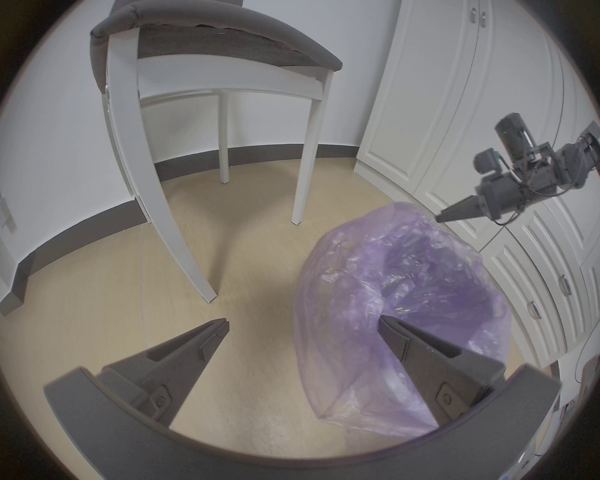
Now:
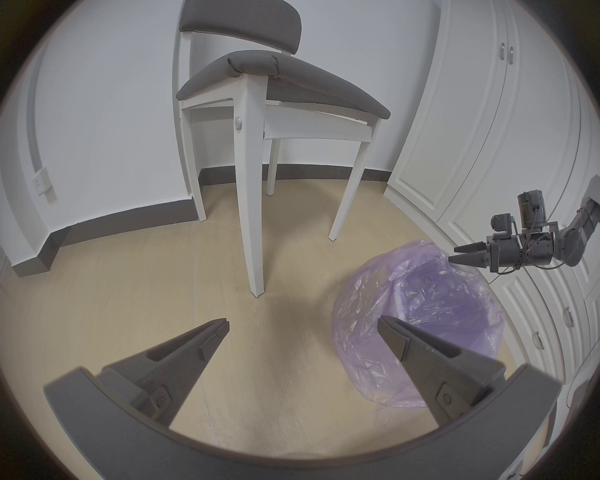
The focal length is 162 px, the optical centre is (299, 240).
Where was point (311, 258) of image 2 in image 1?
[271, 248]
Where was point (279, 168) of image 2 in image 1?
[231, 152]
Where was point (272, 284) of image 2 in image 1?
[226, 285]
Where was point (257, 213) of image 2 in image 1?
[158, 201]
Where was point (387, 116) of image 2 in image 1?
[338, 67]
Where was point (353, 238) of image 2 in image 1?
[321, 219]
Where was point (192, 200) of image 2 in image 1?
[135, 200]
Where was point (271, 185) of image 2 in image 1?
[225, 172]
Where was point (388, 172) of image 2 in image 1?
[357, 147]
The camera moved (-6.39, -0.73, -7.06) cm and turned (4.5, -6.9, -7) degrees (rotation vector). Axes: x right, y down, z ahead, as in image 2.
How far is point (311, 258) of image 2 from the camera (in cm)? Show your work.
Same point in image 1: (271, 248)
Lens distortion: small
Corrected for the turn = (271, 248) rotated by (-4.5, 6.9, 7) degrees = (289, 258)
Shift in x = 289 − 311 = -22 px
Pixels from centre = 289 − 299 = -10 px
Depth = (focal length × move right − pixels from centre × move ahead) ÷ shift = (162 × (-6.39) − (-10) × (-7.06)) ÷ (-22) = (-1035.18 − 70.6) ÷ (-22) = -1105.78 ÷ (-22) = 50.3 cm
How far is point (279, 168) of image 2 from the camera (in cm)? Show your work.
Same point in image 1: (231, 152)
Lens distortion: too large to triangulate
Depth by eye ≈ 82.2 cm
